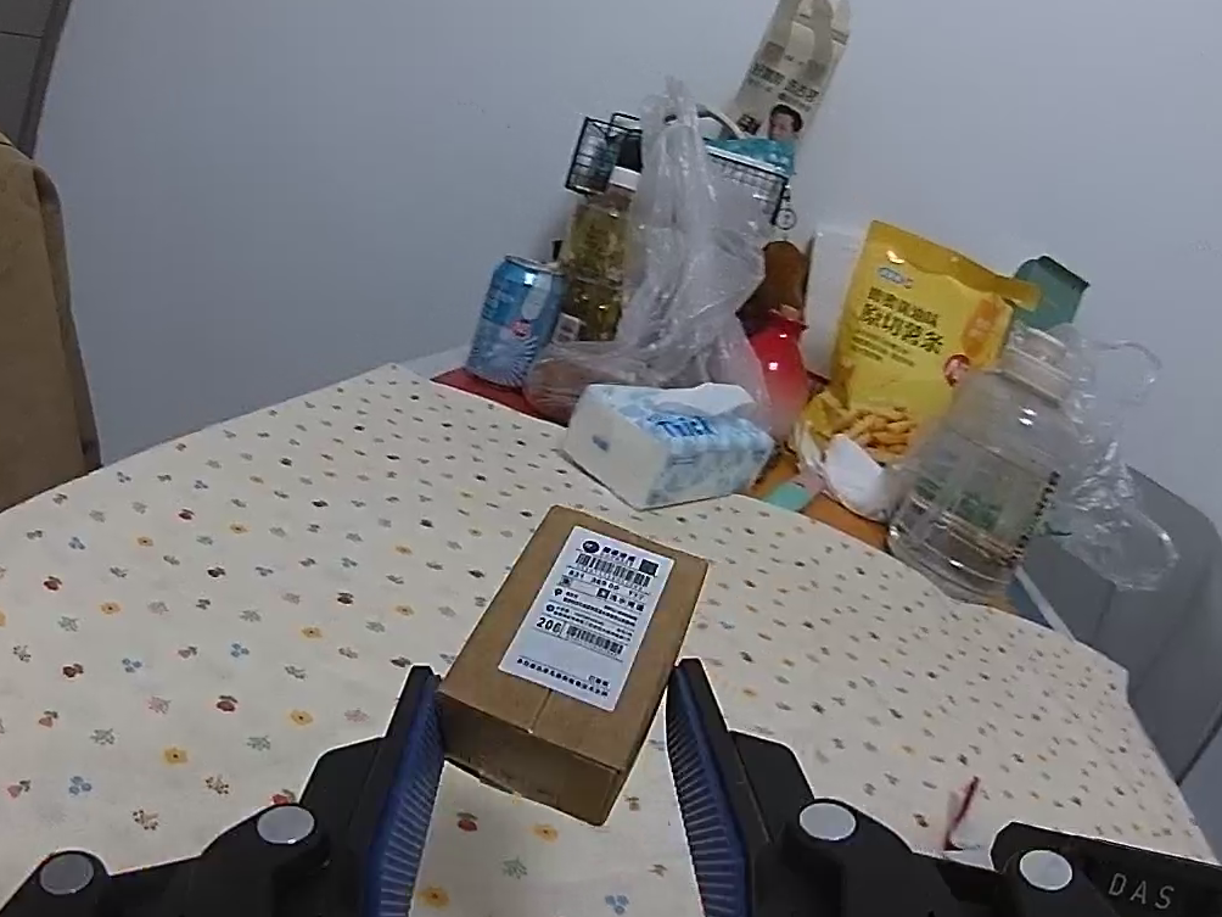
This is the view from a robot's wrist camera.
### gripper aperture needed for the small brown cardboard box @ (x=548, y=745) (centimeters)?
That'd be about 3.1 cm.

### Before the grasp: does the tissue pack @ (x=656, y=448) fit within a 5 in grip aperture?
yes

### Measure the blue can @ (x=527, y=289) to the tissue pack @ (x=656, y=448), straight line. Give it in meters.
Roughly 0.231 m.

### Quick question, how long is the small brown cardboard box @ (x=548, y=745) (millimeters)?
Probably 49 mm.

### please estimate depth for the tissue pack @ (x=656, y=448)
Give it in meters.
0.488 m.

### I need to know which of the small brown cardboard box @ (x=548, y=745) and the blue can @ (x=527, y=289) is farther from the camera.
Farther: the blue can

